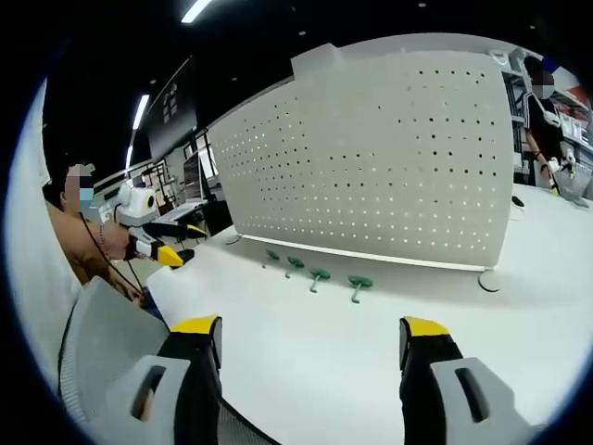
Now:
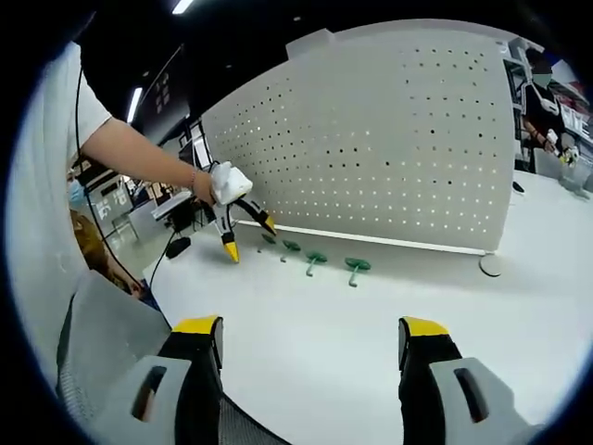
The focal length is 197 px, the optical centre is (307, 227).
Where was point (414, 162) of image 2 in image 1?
[416, 183]
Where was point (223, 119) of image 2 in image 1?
[231, 134]
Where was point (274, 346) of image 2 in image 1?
[278, 359]
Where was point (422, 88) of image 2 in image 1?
[424, 110]
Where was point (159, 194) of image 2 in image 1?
[162, 202]
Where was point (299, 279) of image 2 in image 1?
[303, 295]
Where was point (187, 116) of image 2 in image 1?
[194, 128]
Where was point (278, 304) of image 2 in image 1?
[282, 319]
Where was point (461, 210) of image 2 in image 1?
[462, 229]
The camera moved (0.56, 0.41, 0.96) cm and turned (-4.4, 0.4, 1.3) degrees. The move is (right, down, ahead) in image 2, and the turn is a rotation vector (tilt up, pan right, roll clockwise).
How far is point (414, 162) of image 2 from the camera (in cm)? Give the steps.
In image 1: (416, 183)
Lens distortion: too large to triangulate
Depth ≈ 25.7 cm
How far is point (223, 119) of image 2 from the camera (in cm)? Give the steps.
In image 1: (231, 134)
Lens distortion: too large to triangulate
Depth ≈ 42.1 cm
